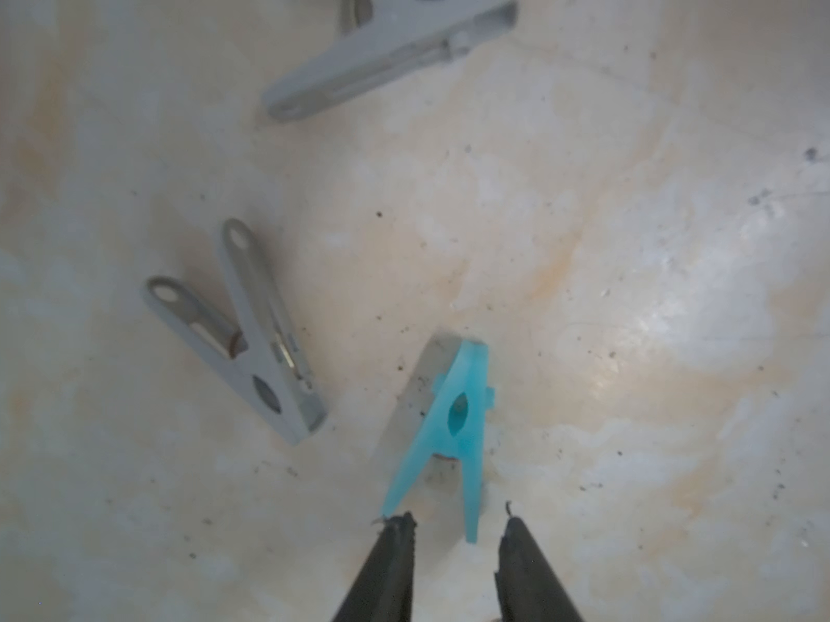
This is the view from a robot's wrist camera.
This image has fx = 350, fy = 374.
Input: In this wrist-cam shot, is the grey clothespin at (247, 334) right of the fingers?
Output: no
Input: How far ahead of the fingertips, along the gripper's axis, is the teal-blue clothespin at (454, 425)? Report lengths in centimetres. Tell me briefly.
Output: That'd be 0.7 cm.
Input: Estimate how far the teal-blue clothespin at (454, 425) sits to the left or right of the gripper tips. Report lengths in centimetres. Tell me briefly.
Output: It comes to 0.3 cm to the right.
Input: quick one: wrist camera frame, up or down for the fingers to point at the grey clothespin at (247, 334)
Tell me briefly.
Output: Shift up.
Input: you need to point at the teal-blue clothespin at (454, 425) - up or down in your camera picture? Tell me briefly.
Output: Nudge it up.
Input: Would a 3 cm advance of the TCP along its approach vector fall short of the grey clothespin at (247, 334)?
Output: no
